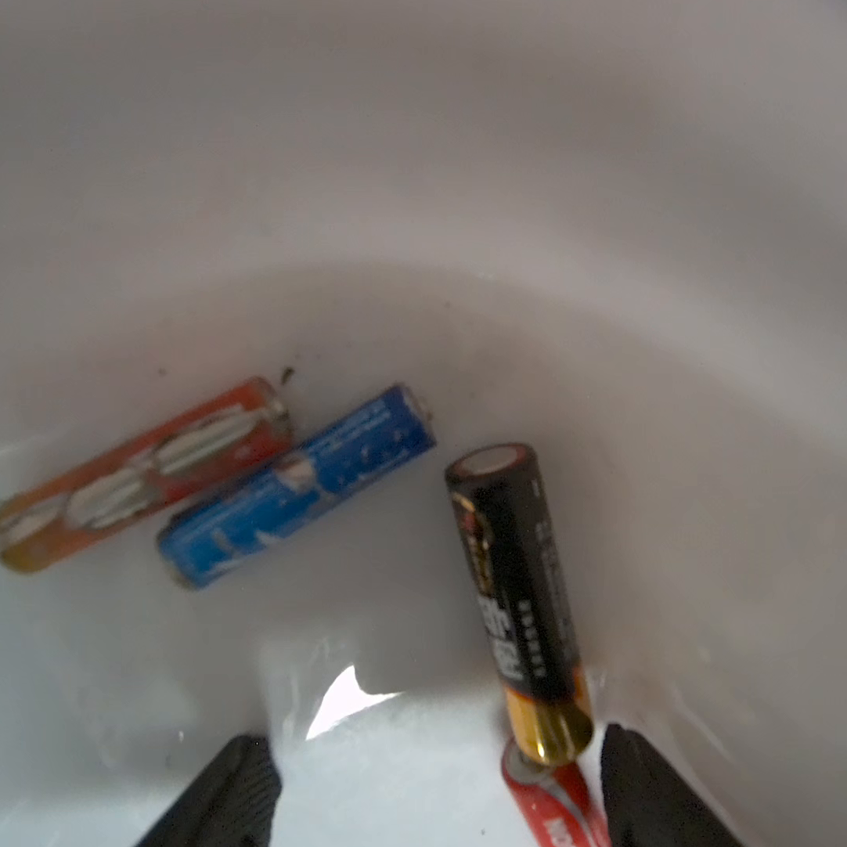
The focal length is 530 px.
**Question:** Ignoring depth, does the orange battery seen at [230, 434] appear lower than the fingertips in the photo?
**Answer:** No.

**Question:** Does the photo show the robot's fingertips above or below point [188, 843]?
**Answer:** The robot's fingertips appear above point [188, 843] in the photo.

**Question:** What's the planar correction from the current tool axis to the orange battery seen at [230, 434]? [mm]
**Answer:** Move 30 millimetres to the left and 57 millimetres up.

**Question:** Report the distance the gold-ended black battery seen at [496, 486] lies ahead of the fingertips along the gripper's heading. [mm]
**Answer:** About 5 millimetres along the axis.

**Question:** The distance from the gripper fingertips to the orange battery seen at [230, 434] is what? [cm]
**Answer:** Close to 6.5 centimetres.

